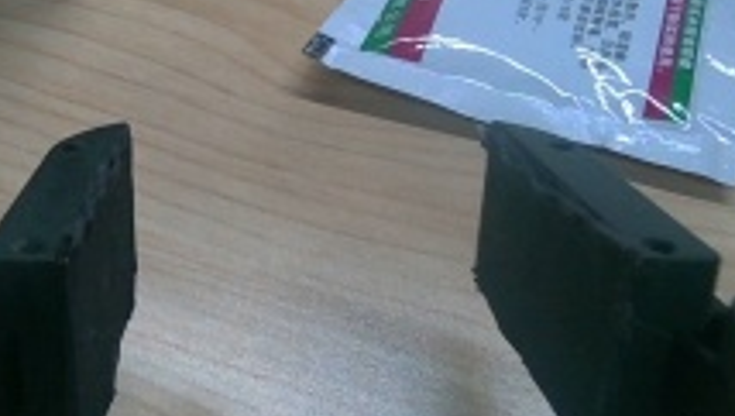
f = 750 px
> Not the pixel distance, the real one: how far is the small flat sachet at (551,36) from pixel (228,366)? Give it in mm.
96
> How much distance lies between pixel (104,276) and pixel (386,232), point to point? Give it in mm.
76
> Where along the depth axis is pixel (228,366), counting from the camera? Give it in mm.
131
